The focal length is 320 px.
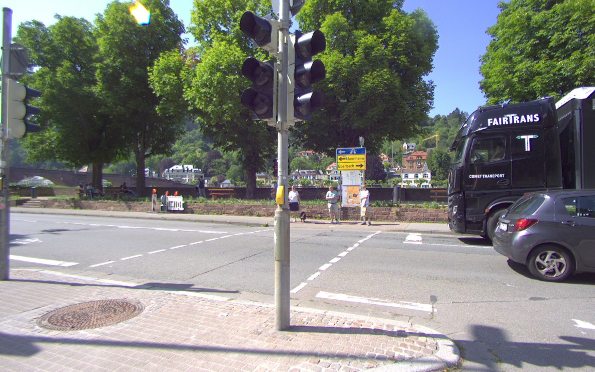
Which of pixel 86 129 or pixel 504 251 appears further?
pixel 86 129

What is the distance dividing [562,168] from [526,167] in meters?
1.15

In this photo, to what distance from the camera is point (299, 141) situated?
872 inches

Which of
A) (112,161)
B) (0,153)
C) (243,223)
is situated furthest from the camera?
(112,161)

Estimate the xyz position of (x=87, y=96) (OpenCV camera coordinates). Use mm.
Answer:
(-16212, -6654, 24971)

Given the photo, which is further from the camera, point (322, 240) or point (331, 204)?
point (331, 204)

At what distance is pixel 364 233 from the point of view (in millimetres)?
10904

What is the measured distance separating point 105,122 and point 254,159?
19.0 m

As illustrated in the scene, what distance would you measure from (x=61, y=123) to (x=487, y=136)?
33103mm

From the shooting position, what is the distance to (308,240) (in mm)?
8974

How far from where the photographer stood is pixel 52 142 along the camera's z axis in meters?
28.8

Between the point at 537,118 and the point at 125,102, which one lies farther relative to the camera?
the point at 125,102

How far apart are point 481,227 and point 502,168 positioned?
4025 mm

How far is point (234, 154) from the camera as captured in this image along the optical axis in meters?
22.9

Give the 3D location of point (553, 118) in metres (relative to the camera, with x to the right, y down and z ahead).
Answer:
(7.55, -1.92, 9.39)

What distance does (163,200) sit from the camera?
20.7 metres

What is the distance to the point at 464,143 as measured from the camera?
921 centimetres

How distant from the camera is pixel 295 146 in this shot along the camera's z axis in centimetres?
2180

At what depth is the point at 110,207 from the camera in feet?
74.1

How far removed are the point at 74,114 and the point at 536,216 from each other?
3352 centimetres

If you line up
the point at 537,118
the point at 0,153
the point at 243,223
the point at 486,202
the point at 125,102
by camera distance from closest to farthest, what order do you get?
the point at 0,153 < the point at 486,202 < the point at 537,118 < the point at 243,223 < the point at 125,102

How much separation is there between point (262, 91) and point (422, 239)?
7.93 metres

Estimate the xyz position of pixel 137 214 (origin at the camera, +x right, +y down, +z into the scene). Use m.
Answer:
(-8.77, 1.51, 17.74)
